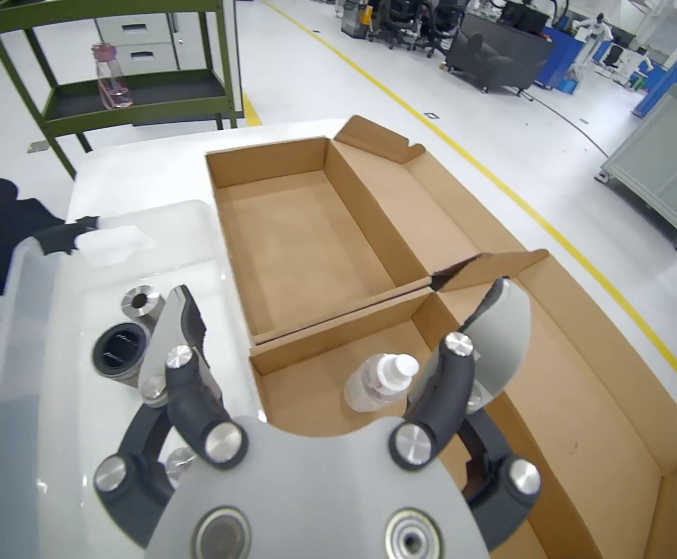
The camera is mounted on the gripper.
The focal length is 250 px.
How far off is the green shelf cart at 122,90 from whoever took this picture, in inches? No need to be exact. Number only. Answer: 35
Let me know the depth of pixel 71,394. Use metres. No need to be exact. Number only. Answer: 0.25
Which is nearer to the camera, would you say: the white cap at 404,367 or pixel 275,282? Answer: white cap at 404,367
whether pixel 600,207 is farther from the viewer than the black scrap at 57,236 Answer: Yep.
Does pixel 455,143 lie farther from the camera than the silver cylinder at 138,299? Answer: Yep.
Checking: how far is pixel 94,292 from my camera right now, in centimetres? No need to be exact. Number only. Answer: 31
